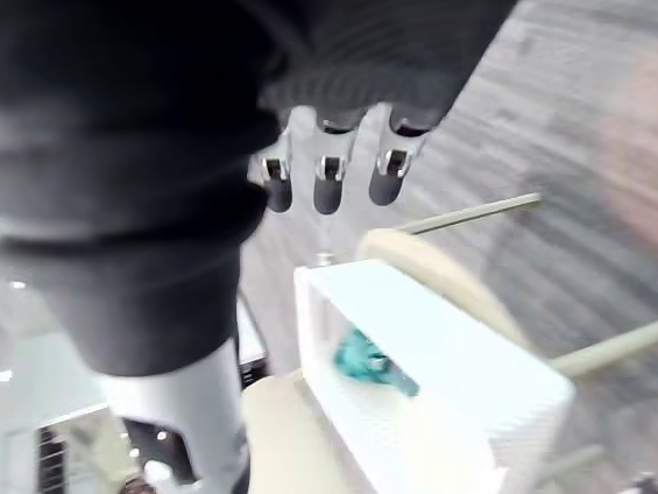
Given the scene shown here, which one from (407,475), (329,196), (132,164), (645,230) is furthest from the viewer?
(645,230)

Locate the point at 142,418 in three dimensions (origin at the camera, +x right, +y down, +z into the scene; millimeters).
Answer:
(-32, 30, 59)

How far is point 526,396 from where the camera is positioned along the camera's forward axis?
32.8cm

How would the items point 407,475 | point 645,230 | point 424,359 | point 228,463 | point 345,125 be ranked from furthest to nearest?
point 645,230
point 407,475
point 424,359
point 345,125
point 228,463

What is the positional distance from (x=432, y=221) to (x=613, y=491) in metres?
0.72

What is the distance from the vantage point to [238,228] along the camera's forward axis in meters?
0.06

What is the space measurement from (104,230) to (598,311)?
88.6cm

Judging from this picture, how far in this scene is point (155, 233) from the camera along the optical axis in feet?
0.16

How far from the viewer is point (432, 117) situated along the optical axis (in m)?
0.11

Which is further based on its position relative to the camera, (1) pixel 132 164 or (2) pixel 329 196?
(2) pixel 329 196

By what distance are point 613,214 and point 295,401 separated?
70.5 centimetres

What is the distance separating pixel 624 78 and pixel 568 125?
11.3 centimetres

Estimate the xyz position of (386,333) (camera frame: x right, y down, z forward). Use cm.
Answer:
(6.6, 10.1, 40.5)

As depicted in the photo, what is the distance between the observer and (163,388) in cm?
5.7

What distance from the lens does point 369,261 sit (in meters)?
0.57

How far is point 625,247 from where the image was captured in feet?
2.12

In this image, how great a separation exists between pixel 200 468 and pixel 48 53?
7.0 centimetres

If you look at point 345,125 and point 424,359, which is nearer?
point 345,125

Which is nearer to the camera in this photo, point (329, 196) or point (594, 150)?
point (329, 196)

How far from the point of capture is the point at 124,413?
5.9 cm

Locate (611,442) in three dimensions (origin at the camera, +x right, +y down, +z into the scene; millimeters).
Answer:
(596, 411, 729)

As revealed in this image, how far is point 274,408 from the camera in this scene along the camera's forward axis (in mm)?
721

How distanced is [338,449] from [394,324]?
388 mm
